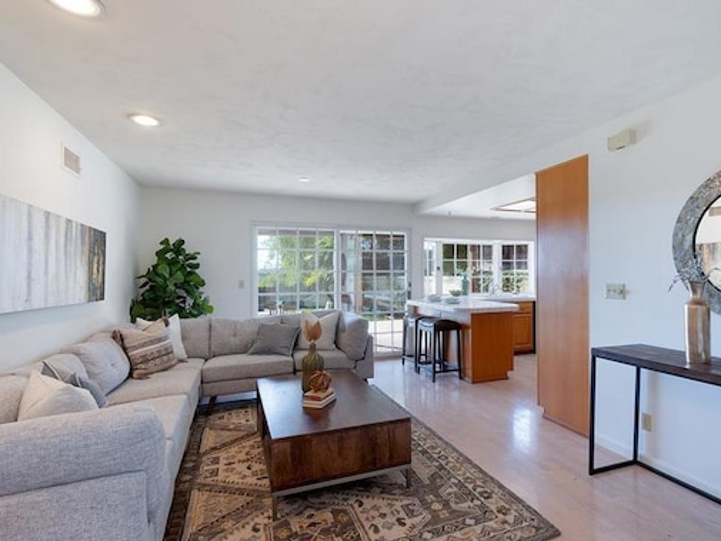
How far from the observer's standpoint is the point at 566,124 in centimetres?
292

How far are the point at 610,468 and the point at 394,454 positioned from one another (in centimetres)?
145

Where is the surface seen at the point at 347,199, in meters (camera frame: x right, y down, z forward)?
(-0.16, -1.03, 5.93)

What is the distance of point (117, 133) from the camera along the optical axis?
3.33m

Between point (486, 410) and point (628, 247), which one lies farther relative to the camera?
point (486, 410)

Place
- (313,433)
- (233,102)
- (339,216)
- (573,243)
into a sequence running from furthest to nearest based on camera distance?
1. (339,216)
2. (573,243)
3. (233,102)
4. (313,433)

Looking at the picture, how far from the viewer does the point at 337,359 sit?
4.20 m

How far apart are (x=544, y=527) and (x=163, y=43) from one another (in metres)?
2.99

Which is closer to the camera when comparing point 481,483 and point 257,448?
point 481,483

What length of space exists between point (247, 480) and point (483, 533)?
144cm

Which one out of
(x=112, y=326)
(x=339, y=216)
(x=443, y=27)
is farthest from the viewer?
(x=339, y=216)

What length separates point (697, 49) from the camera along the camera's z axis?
1.89m

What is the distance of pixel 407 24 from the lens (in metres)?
1.78

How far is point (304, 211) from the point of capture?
586 cm

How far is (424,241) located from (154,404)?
4658mm

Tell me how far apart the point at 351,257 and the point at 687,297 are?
4371 millimetres

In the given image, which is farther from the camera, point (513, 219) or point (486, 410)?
point (513, 219)

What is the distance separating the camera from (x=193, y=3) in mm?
1705

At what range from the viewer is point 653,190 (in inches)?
99.8

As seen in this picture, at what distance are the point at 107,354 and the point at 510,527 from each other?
2.82 metres

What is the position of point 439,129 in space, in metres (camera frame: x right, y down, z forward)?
(0.61, -1.08, 3.07)

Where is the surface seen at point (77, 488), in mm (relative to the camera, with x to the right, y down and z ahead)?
(-889, 694, 1373)

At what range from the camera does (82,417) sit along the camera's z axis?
4.81 ft
